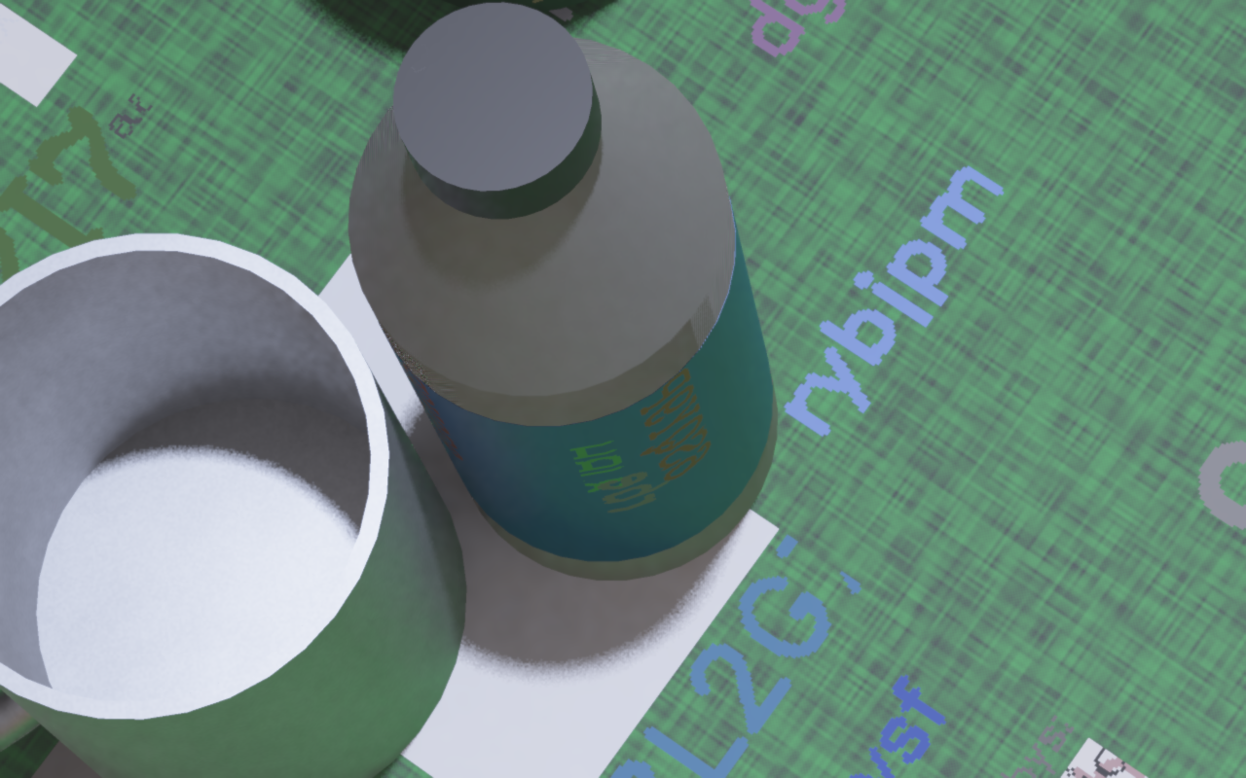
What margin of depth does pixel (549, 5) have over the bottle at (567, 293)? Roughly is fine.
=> 158 mm
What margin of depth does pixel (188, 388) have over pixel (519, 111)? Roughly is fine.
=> 165 mm
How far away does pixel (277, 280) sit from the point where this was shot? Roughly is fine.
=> 701 mm
